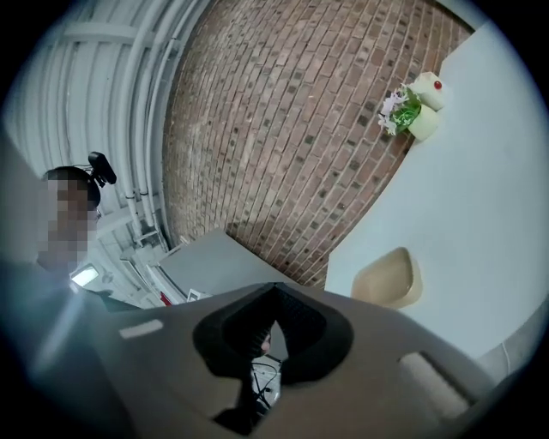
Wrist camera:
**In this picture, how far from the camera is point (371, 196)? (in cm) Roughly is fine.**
~50 centimeters

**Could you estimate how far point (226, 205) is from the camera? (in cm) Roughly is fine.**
~90 centimeters

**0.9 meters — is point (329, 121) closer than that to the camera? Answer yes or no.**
Yes

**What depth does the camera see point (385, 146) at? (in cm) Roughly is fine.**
~40 centimeters

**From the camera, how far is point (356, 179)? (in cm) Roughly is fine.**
~50 centimeters

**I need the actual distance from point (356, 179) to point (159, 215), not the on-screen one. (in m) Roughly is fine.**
~2.33 meters

